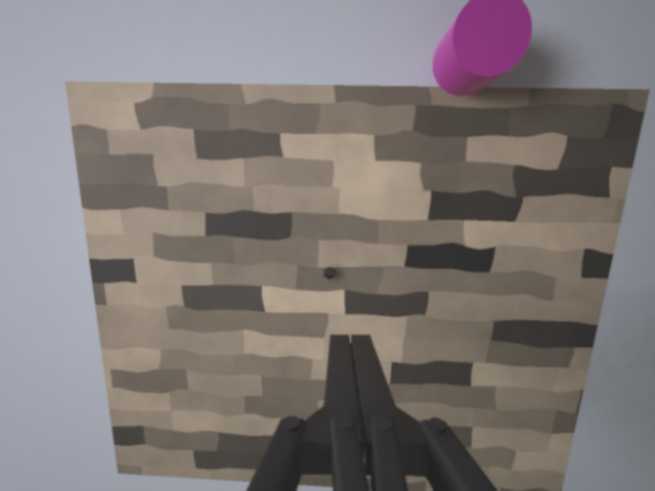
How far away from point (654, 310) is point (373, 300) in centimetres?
23.7

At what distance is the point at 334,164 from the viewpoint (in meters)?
0.233

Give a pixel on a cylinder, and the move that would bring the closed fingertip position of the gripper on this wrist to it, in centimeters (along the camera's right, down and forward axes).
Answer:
(481, 45), offset (8.3, -17.0, 3.9)

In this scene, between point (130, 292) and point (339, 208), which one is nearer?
point (339, 208)

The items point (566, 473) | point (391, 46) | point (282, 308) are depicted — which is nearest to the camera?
point (391, 46)

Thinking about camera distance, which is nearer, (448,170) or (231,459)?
(448,170)

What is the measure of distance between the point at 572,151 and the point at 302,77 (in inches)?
8.49

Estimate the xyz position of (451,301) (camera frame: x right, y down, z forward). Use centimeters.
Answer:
(10.7, 4.8, 25.0)

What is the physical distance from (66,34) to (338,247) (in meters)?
0.267

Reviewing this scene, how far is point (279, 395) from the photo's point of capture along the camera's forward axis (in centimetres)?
27.5

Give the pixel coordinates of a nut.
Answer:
(326, 276)

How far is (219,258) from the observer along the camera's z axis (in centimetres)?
25.2

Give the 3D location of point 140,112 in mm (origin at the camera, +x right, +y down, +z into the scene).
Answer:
(-149, -106, 231)

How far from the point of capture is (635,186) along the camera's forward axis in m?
0.227

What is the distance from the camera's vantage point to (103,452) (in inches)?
11.69

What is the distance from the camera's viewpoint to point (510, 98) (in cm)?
21.8

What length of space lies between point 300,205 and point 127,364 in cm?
22.5

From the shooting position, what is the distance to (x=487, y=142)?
225mm

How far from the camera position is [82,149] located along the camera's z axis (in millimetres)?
239
